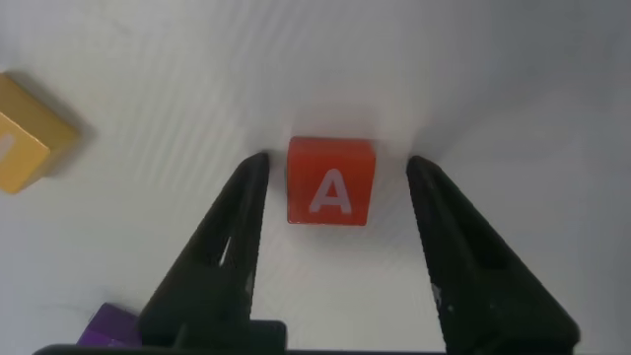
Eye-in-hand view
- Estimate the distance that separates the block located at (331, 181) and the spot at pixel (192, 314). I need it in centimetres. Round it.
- 6cm
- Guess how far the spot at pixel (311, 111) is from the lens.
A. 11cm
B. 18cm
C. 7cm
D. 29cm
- A
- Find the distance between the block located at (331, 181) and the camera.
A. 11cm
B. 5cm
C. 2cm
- A
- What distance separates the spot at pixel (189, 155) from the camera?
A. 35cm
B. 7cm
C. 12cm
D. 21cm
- C
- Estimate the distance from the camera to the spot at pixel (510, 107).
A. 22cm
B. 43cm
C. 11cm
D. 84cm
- C
